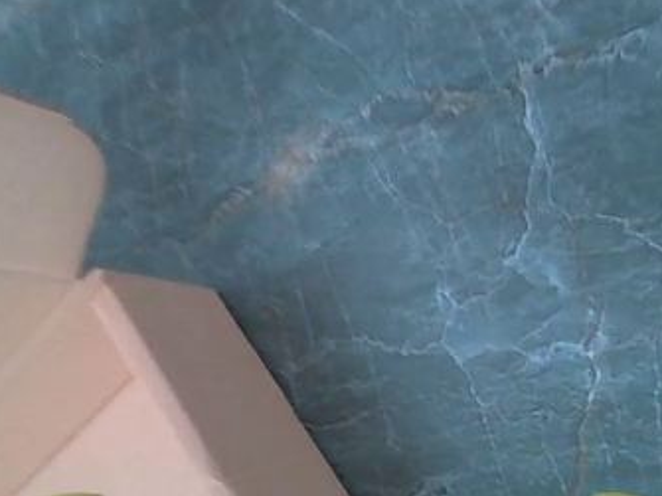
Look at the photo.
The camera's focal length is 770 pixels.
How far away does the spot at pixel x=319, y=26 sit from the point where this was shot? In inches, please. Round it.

8 in

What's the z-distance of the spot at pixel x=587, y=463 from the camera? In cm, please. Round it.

16 cm

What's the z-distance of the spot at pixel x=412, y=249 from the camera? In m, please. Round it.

0.18 m

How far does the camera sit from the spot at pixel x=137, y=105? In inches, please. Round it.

9 in

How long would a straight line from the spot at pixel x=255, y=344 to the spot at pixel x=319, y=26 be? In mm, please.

83 mm

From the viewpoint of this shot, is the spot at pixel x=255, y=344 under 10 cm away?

no

